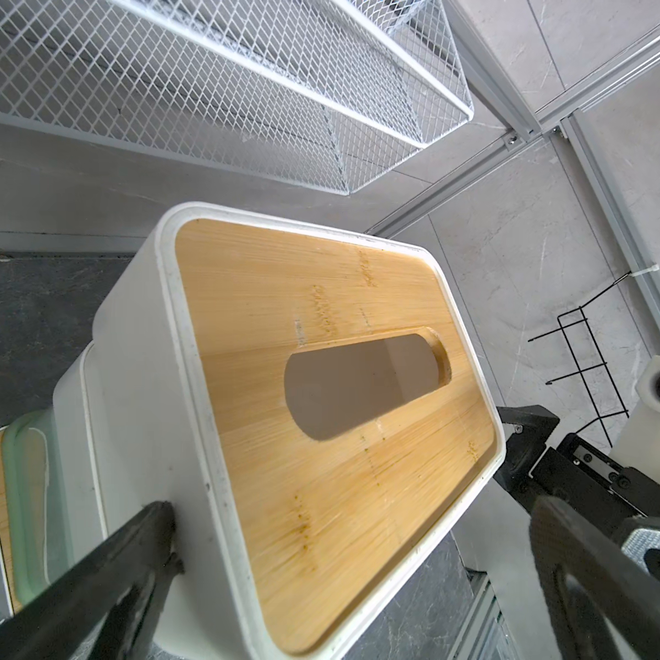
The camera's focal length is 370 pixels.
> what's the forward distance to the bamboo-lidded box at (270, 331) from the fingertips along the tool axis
41 mm ahead.
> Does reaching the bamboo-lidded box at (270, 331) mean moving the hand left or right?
Pretty sure it's left.
